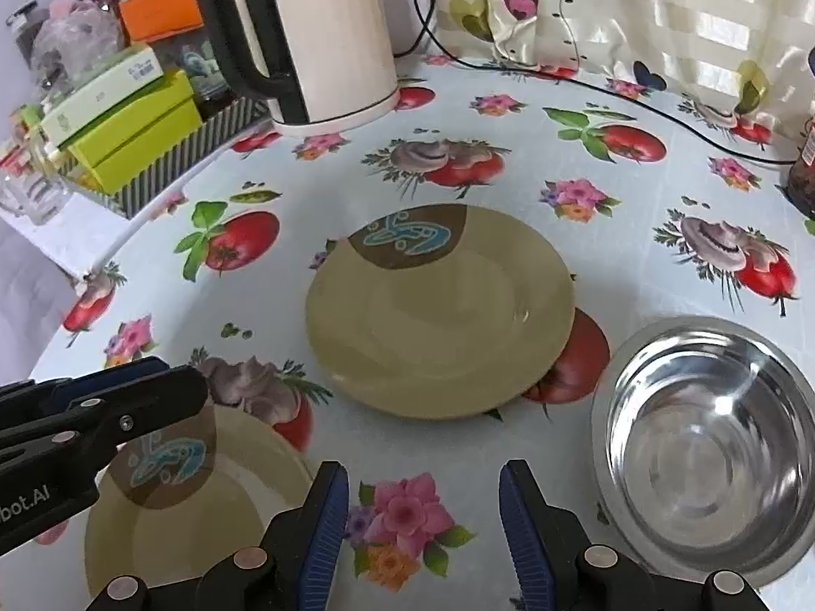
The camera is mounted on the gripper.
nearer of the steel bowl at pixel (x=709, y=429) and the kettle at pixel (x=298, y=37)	The steel bowl.
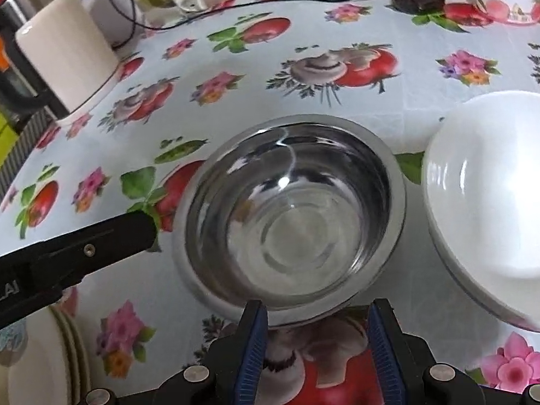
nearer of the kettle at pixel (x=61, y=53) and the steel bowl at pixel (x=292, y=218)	The steel bowl.
